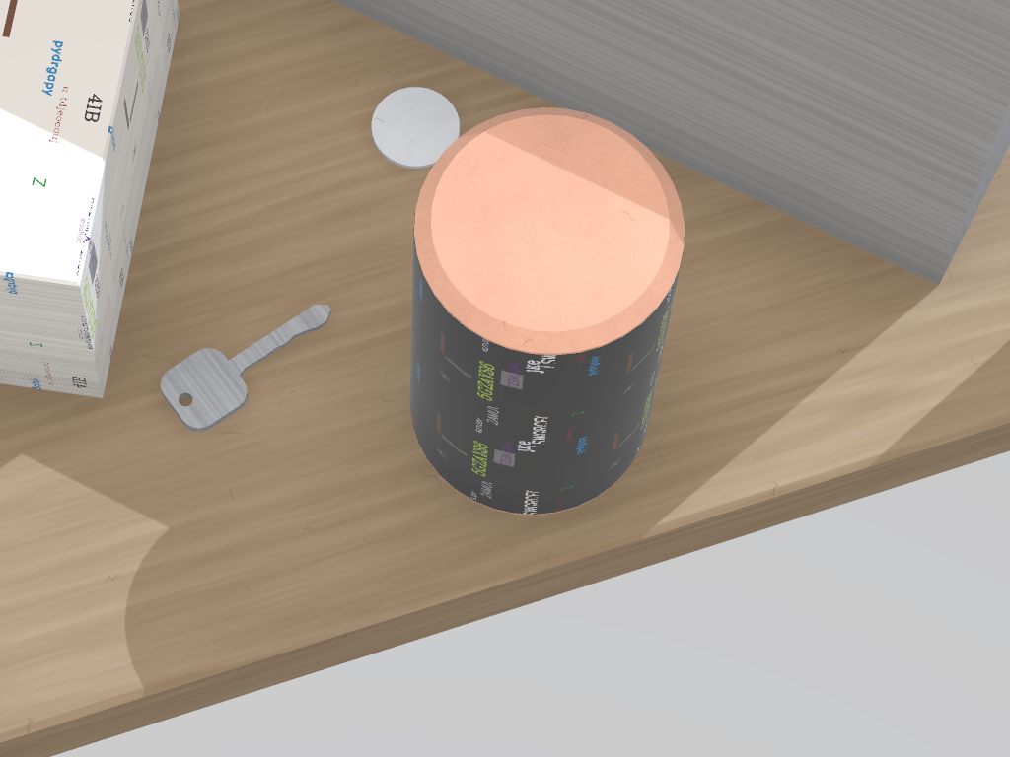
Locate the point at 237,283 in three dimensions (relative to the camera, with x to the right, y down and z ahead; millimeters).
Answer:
(-75, -27, 930)

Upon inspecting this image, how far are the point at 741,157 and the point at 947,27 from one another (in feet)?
0.401

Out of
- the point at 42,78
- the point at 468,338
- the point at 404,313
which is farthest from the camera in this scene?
the point at 404,313

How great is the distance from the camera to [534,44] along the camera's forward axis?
92.9 centimetres

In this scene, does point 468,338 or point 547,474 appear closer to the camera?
point 468,338

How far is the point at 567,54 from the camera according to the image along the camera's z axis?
3.033ft

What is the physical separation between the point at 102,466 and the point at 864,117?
227 millimetres

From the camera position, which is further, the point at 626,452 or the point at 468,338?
the point at 626,452

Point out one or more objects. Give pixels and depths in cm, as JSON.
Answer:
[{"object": "coin", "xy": [414, 126], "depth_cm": 94.8}, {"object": "can", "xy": [541, 307], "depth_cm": 79.8}]

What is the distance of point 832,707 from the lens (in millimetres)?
1626

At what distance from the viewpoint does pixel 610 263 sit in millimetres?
803

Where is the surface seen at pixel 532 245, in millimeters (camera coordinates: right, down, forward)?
(7, -32, 804)

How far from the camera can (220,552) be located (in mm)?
900

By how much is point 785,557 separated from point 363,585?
2.552 feet

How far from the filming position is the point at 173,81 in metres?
0.953

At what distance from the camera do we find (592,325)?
79.6 centimetres

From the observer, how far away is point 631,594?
1.644 m

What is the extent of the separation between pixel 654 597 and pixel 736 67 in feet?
2.570
